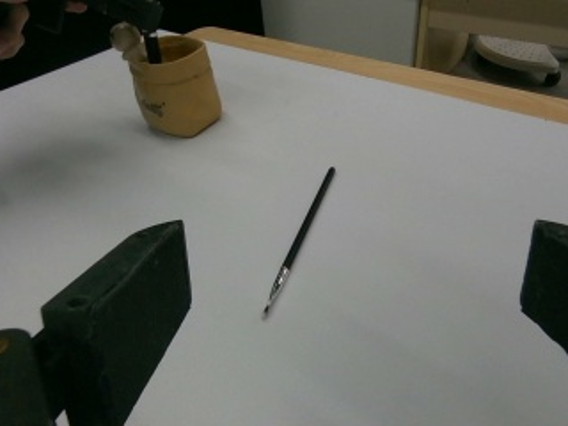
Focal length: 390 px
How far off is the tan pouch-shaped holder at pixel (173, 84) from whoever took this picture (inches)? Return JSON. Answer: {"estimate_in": 13.8}
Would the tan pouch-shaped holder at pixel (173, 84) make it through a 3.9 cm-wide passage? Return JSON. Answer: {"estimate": false}
